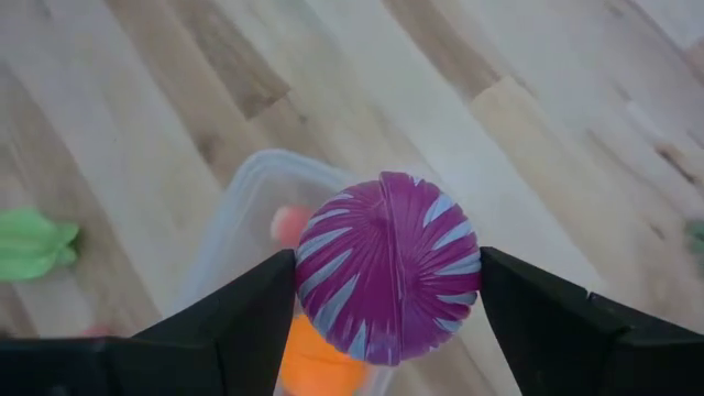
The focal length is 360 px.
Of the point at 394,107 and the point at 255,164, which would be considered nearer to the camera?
the point at 255,164

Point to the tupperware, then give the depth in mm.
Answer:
(239, 209), 211 mm

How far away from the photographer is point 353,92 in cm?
25.8

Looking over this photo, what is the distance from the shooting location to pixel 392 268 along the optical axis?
0.09 metres

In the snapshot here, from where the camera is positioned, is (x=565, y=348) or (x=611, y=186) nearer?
(x=565, y=348)

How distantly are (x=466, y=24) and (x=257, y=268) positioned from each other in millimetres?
240

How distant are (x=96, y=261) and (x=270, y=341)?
0.836 ft

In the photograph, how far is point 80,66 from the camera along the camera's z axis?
0.29 metres

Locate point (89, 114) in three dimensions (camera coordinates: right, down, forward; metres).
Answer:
(-0.211, -0.068, 0.282)

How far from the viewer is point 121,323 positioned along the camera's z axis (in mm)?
259

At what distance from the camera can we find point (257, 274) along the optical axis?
86mm

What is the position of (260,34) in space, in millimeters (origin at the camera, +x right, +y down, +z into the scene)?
(-72, -127, 272)

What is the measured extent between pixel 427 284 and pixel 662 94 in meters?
0.25

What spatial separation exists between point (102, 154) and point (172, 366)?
29.3 centimetres

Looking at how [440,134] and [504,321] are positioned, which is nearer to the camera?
[504,321]

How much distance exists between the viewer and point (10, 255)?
0.773 ft

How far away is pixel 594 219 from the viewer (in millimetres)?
228

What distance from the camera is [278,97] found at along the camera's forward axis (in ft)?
0.87
